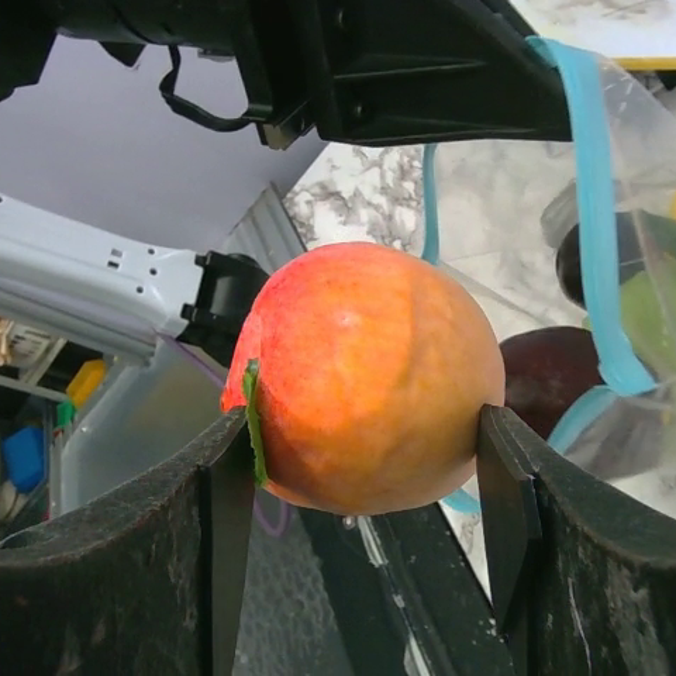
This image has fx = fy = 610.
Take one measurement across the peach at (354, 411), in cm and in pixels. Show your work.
True size ~ 6.2 cm
Edges: (315, 509), (415, 258)
Size in the image = sqrt((415 - 315)**2 + (509 - 258)**2) = 270 px
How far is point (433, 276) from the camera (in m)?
0.145
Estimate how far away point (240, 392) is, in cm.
13.8
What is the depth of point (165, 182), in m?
0.743
